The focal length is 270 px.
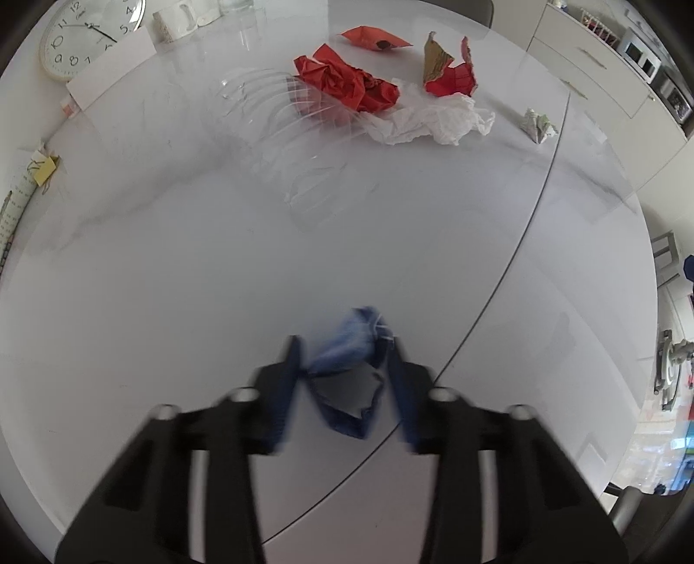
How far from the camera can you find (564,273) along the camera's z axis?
147 millimetres

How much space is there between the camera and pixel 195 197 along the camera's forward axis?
159mm

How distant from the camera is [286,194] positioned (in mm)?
159

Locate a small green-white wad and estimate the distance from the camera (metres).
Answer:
(538,123), 0.171 metres

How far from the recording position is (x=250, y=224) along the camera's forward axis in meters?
0.152

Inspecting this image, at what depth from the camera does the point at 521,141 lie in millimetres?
186

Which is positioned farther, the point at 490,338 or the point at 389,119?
the point at 389,119

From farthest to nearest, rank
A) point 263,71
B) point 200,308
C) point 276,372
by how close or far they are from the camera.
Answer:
point 263,71, point 200,308, point 276,372

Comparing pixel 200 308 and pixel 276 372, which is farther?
pixel 200 308

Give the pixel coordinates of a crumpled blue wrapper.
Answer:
(351, 369)

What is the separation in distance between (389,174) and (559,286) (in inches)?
5.72

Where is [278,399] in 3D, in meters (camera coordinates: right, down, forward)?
(-0.020, 0.037, 0.077)

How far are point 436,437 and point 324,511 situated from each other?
97 mm

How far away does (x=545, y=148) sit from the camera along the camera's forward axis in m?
0.187

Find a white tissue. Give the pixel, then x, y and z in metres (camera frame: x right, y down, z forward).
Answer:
[429,119], at (0.062, -0.117, 0.158)

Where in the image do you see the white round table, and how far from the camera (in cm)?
(173, 282), 14.1 cm

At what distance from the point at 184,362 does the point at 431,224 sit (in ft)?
0.548

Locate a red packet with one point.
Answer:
[372, 38]

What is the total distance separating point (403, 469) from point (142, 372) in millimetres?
162

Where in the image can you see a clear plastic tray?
(295, 143)

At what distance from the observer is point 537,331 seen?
13.5 centimetres

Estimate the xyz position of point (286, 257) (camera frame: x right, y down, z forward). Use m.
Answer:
(-0.031, -0.014, 0.146)

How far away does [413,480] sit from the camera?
0.111 metres
